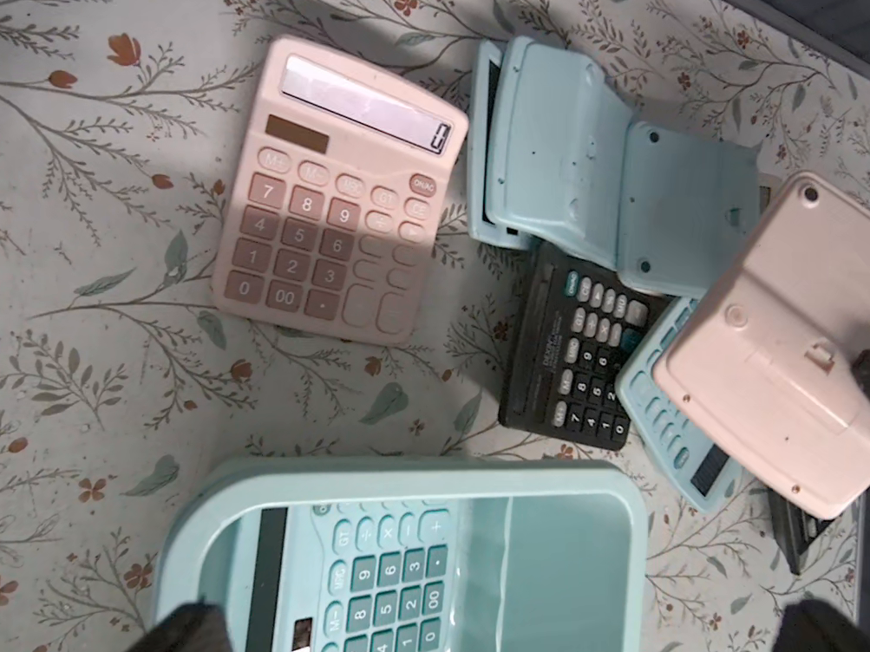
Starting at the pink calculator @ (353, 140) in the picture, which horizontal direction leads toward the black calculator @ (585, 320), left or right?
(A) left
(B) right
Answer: (B)
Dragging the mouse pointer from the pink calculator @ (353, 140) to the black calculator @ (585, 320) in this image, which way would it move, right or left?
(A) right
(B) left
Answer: (A)
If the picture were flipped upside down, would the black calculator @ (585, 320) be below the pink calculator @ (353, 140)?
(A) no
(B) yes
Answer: (A)
